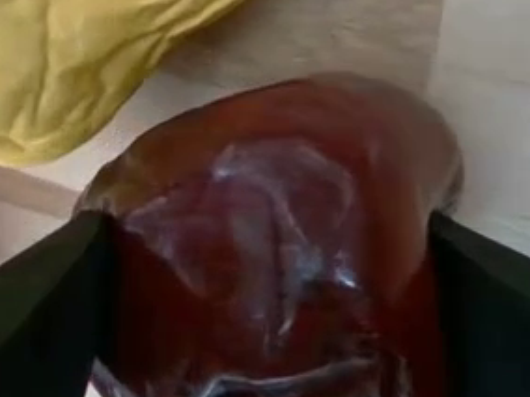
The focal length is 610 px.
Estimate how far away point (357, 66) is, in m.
0.132
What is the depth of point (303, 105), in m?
0.098
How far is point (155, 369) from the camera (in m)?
0.091
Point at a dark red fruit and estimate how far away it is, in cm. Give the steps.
Pixel: (271, 260)
Opposite edges: (116, 269), (432, 269)
Apparent size = 432 − 116 = 316 px
Physical size ≈ 4.8 cm
Distance = focal length × physical size ÷ apparent size = 610 × 4.8 ÷ 316 = 9.3 cm
